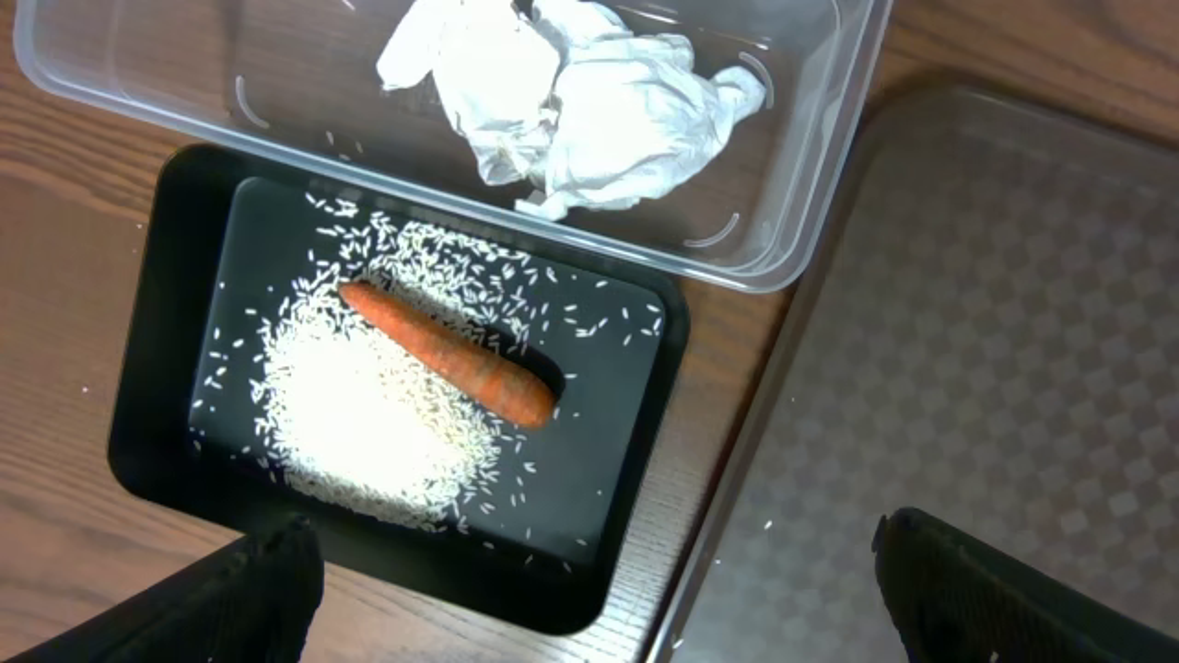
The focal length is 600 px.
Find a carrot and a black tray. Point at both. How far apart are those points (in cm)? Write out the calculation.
Carrot: pixel (489, 378), depth ~ 30.1 cm
Black tray: pixel (234, 220), depth ~ 33.3 cm
Offset in the image plane ~ 17.2 cm
Depth offset = 33.3 - 30.1 = 3.2 cm
Total distance = sqrt(offset in the image plane**2 + depth offset**2) = sqrt(17.2**2 + 3.2**2) = 17.5 cm
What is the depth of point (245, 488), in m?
0.341
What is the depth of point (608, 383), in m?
0.321
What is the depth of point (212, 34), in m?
0.329
